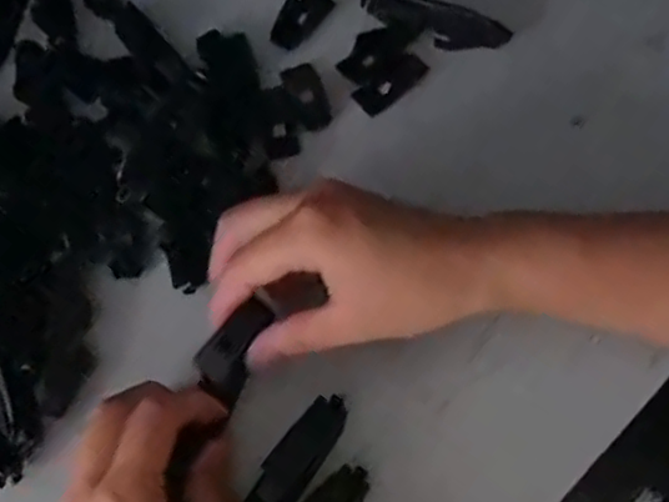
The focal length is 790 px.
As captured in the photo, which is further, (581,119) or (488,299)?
(581,119)

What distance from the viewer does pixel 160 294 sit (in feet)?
1.29

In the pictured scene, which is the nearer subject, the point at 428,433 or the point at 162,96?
the point at 428,433

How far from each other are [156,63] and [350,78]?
0.11 metres

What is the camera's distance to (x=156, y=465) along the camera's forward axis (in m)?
0.31

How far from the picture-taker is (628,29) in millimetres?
449

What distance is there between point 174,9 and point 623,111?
259 mm

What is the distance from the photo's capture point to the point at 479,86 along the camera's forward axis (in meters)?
0.43

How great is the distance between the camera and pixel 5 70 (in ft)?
1.47

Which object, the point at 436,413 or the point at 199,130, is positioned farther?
the point at 199,130

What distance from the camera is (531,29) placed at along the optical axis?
1.452 feet

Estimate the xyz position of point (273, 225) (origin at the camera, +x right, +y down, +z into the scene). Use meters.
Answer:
(-0.025, -0.010, 0.329)

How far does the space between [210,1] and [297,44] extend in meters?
0.06

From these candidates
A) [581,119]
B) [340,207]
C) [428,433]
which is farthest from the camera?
[581,119]

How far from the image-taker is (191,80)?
442 mm

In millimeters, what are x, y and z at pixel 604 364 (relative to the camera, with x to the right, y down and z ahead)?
(127, 53, 365)

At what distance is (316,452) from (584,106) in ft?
0.78

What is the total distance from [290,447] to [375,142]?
0.17 metres

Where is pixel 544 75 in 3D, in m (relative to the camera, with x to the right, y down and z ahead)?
(0.114, -0.095, 0.435)

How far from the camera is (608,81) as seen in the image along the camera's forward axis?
44.2 centimetres

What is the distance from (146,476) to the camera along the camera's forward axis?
305 millimetres

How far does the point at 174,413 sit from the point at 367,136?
0.612 feet

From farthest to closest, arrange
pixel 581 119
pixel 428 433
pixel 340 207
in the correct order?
pixel 581 119, pixel 428 433, pixel 340 207
